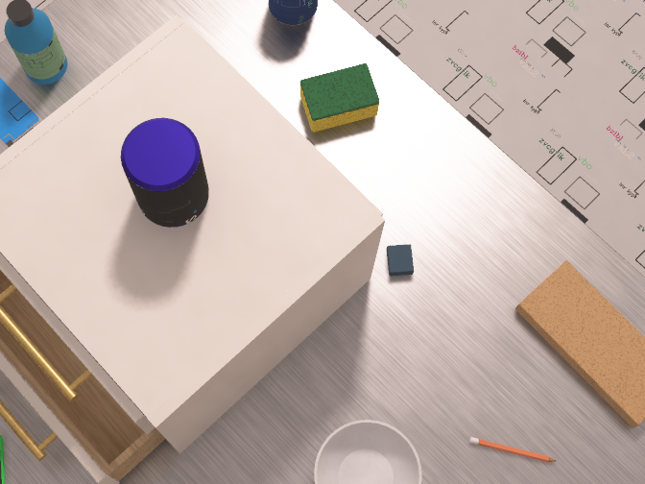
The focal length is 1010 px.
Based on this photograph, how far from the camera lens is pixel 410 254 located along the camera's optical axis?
1.233 m

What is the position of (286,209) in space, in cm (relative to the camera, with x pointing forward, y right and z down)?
(103.7, -3.7, -3.3)

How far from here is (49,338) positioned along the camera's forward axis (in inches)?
46.77

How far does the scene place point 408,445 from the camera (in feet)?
3.730

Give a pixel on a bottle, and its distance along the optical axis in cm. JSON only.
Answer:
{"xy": [35, 42], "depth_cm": 121.8}

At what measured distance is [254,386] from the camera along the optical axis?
119.3 centimetres

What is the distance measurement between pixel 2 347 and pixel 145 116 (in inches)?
12.02

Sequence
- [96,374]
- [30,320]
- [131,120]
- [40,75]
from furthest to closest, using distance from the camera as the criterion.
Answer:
[40,75], [30,320], [131,120], [96,374]

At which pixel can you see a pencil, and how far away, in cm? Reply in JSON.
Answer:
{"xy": [511, 449], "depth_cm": 117.1}

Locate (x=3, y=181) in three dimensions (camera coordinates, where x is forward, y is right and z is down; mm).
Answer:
(1039, -330, -62)

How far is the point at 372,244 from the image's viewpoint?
108.3 centimetres

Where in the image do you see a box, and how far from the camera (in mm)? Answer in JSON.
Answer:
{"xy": [600, 344], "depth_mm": 1196}

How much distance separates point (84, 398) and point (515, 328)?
517 millimetres

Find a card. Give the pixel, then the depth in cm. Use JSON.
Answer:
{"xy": [3, 109], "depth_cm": 129.6}

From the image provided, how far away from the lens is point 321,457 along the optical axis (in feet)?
3.719

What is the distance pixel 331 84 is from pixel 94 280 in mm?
430

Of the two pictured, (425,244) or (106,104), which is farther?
(425,244)

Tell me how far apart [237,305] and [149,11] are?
0.528m

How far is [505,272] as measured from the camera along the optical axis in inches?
49.01

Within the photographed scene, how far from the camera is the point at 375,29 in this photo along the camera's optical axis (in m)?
2.412

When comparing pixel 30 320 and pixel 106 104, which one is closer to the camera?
pixel 106 104
